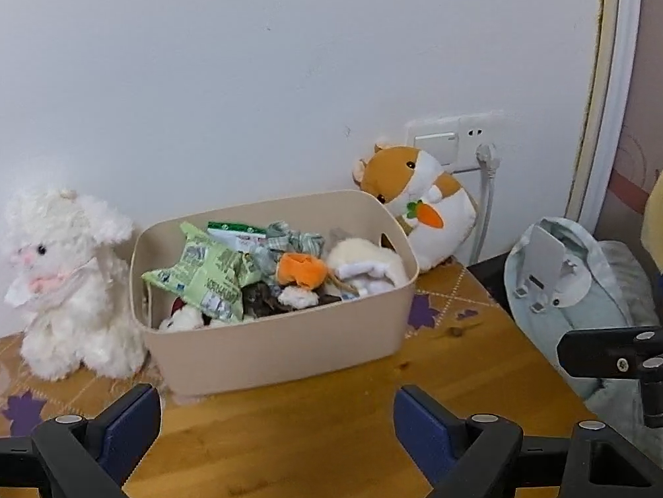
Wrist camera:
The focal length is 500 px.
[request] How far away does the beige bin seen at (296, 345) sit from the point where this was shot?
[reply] 0.507 m
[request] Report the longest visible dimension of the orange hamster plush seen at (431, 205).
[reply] 0.179 m
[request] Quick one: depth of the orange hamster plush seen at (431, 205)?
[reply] 0.646 m
